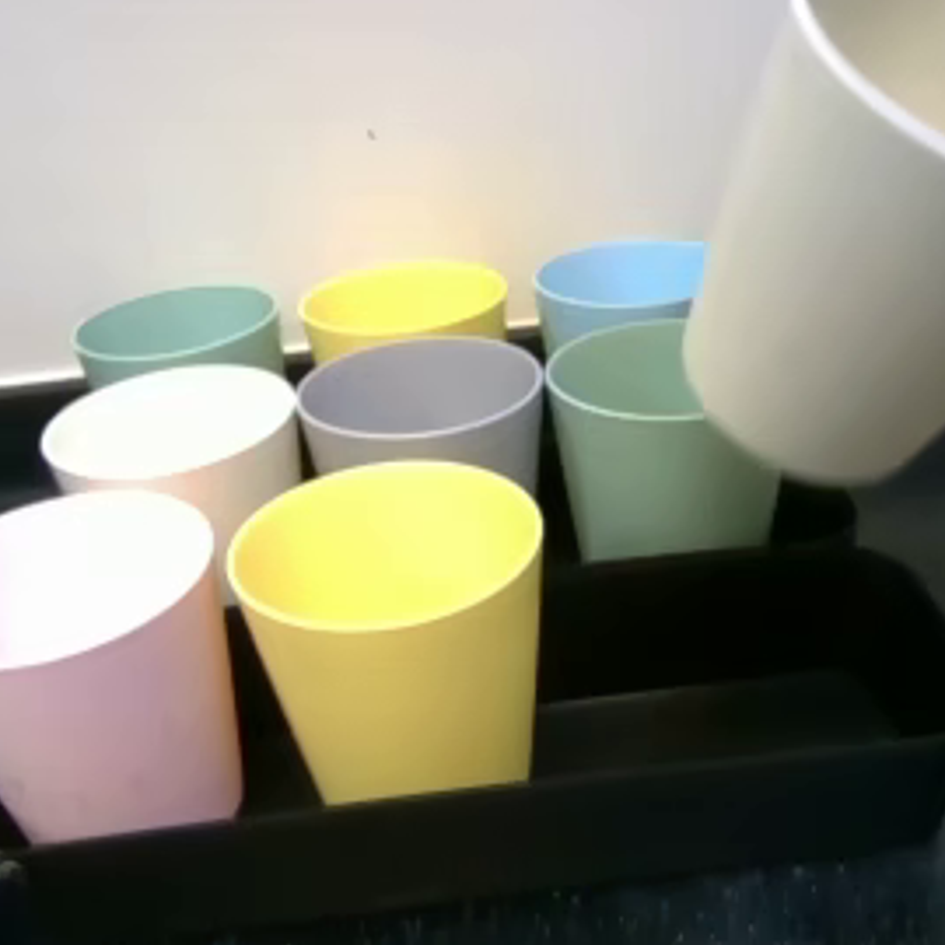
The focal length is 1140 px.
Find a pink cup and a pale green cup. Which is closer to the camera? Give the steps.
Pink cup: pixel (64, 666), depth ≈ 25.3 cm
Pale green cup: pixel (624, 435), depth ≈ 35.4 cm
Depths: 25.3 < 35.4
Closer: pink cup
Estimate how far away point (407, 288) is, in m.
0.49
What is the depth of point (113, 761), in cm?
27.3
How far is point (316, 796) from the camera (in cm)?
33.0
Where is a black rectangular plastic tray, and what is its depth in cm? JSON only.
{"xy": [572, 785], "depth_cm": 27.2}
